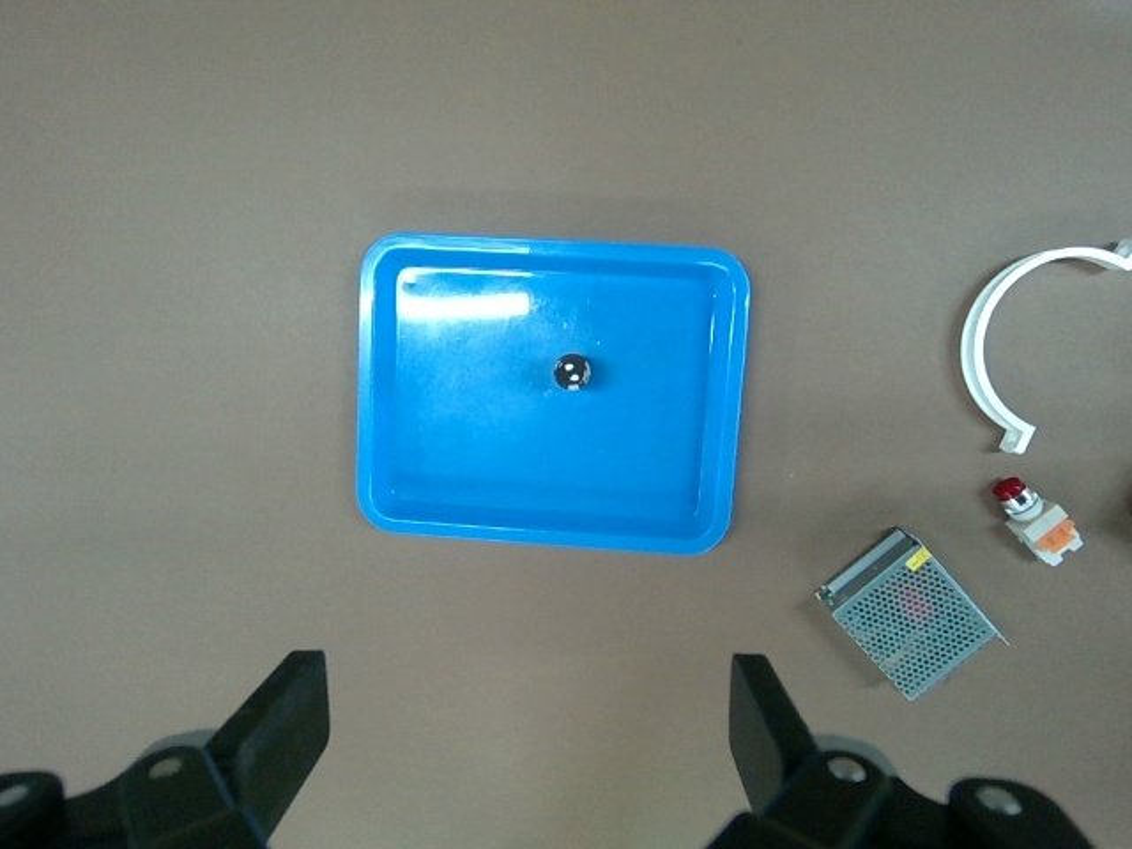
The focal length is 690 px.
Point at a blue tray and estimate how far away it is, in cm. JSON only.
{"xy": [398, 407], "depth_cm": 63.2}
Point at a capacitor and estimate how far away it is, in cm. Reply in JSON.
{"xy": [573, 368], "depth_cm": 57.3}
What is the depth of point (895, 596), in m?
0.590
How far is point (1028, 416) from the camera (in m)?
0.604
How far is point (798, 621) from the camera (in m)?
0.638
